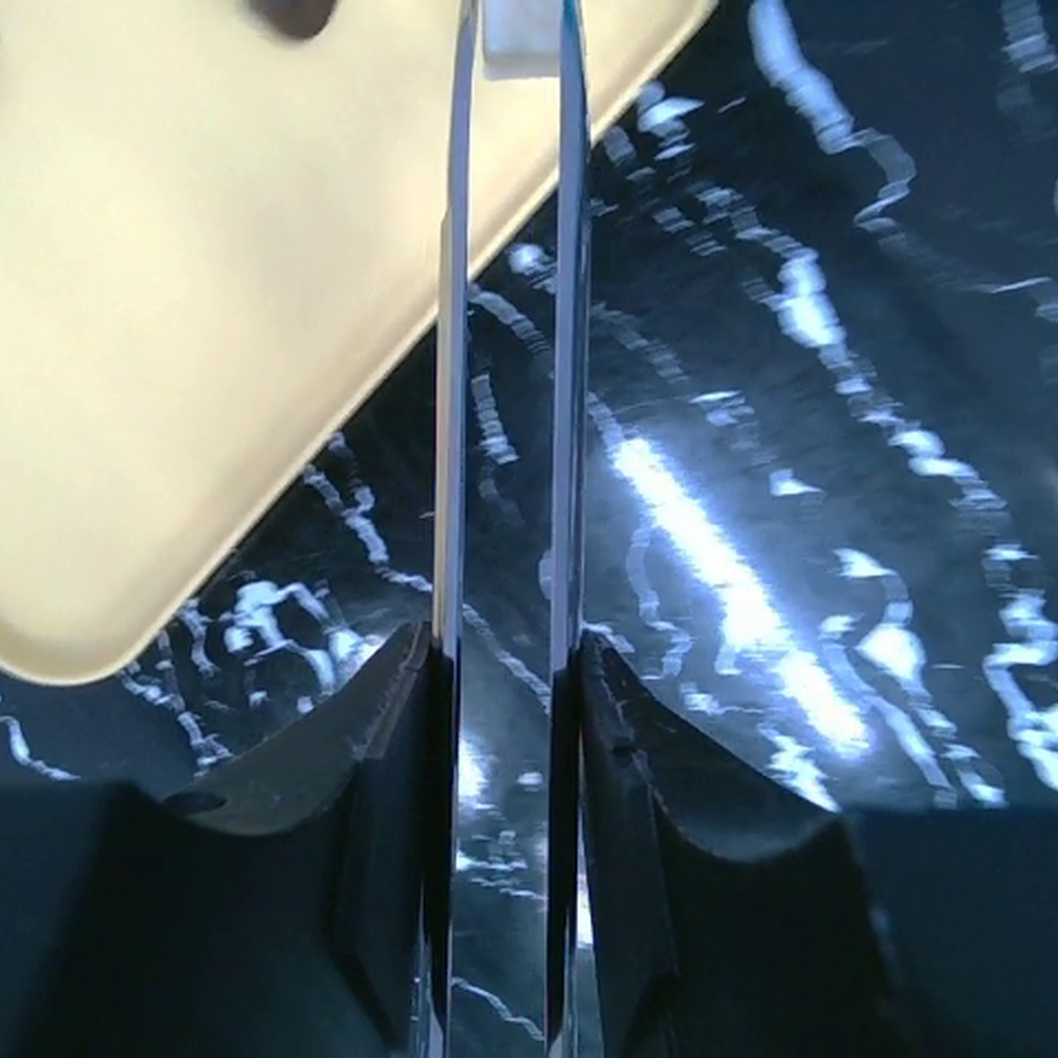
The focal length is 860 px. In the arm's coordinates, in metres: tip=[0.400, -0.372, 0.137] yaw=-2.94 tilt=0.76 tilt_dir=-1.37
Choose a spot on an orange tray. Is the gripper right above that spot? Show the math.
Orange tray: at (111, 292)
Spot straight below the gripper: (511, 558)
Offset right in the picture ≈ -0.121 m
Offset up in the picture ≈ 0.079 m
Picture right, in the arm's axes = (cos(yaw), sin(yaw)) = (cos(-2.94), sin(-2.94)) = (-0.980, -0.200)
Picture up, in the arm's axes = (-sin(yaw), cos(yaw)) = (0.200, -0.980)
Move = offset right × picture right + offset up × picture up = -0.121 × (-0.980, -0.200) + 0.079 × (0.200, -0.980) = (0.134, -0.053) m
Goal = tip + move = (0.400, -0.372) + (0.134, -0.053) = (0.534, -0.425) m
Distance to move = √(0.134² + (-0.053)²) = 0.144 m
Lined up (within 0.02 m)? 0.144 ≥ 0.02, so no
